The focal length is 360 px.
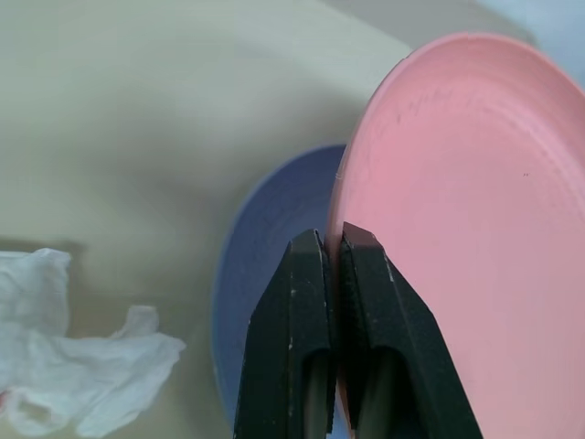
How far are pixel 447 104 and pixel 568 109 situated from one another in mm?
77

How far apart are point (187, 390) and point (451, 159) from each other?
0.461 feet

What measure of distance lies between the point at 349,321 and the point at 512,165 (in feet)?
0.486

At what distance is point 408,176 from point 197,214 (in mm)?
101

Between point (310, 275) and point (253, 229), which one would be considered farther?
point (253, 229)

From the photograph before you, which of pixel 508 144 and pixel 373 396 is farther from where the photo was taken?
pixel 508 144

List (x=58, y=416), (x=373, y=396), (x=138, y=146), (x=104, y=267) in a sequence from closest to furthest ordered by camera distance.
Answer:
(x=373, y=396), (x=58, y=416), (x=104, y=267), (x=138, y=146)

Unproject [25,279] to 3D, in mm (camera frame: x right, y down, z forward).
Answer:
(-99, 23, 135)

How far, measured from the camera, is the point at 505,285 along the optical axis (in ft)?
0.489

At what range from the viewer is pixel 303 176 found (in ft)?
0.653

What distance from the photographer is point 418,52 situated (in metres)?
0.126

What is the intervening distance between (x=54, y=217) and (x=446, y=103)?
174mm

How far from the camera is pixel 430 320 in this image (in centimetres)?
6.4

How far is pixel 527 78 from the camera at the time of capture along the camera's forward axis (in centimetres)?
16.9

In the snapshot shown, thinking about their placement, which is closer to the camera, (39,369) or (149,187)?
(39,369)

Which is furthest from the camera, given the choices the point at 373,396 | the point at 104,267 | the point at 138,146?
the point at 138,146

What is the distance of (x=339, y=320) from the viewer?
74 mm

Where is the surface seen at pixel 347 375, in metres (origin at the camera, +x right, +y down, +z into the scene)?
(0.011, 0.030, 0.068)

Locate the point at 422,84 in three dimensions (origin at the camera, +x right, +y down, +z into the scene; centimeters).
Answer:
(5.3, -5.3, 14.1)

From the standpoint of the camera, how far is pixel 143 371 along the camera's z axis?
0.134m

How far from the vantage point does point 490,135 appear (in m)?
0.167

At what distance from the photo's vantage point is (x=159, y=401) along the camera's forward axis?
0.131 metres

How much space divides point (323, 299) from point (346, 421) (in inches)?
1.11
